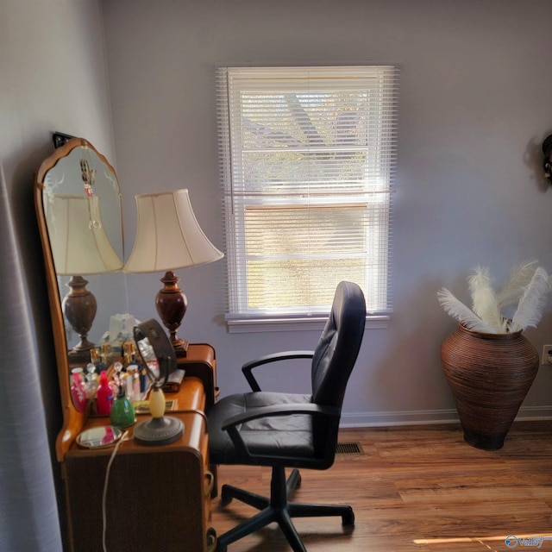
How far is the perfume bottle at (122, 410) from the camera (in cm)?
137.4
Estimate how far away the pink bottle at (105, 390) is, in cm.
146.4
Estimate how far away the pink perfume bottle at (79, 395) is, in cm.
140.2
